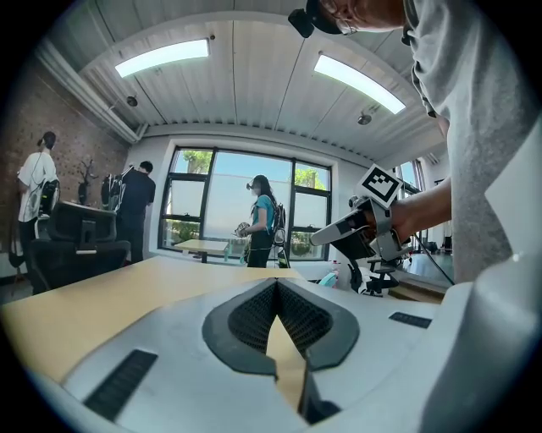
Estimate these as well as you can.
How far does the camera sit from pixel (189, 197)? Tell me briefly.
Depth: 2.28 m.

Determine whether pixel (326, 214) or pixel (301, 138) is closer to the camera. Tell me briefly.
The nearer one is pixel (301, 138).

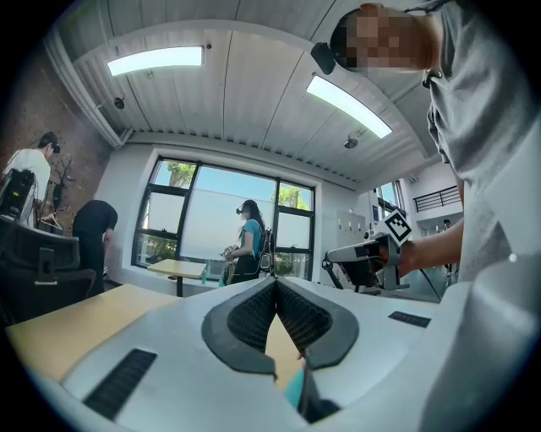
How far does the camera sit from pixel (170, 177)? Tell me briefly.
Depth: 2.09 m.

Determine whether pixel (368, 191) or pixel (256, 181) is closer to the camera. Tell me briefly.
The nearer one is pixel (256, 181).

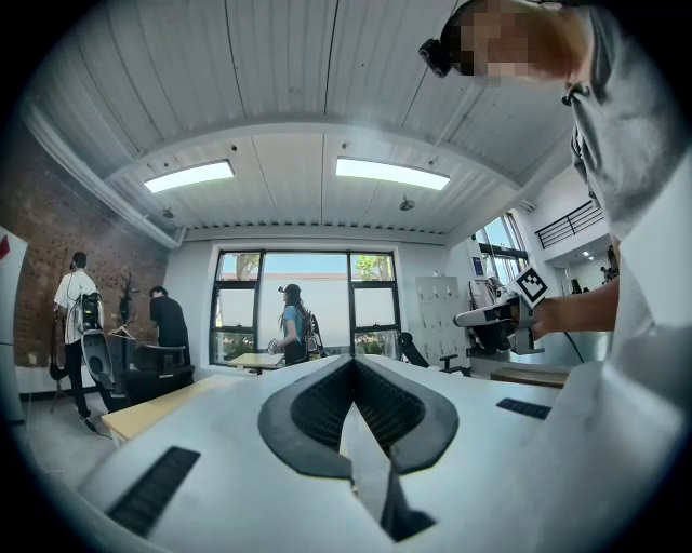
How far does the camera sit from pixel (244, 278)? Tell me briefly.
Depth: 2.83 m.

Determine whether pixel (436, 232) or pixel (210, 334) is closer to the camera. Tell me briefly.
The nearer one is pixel (210, 334).

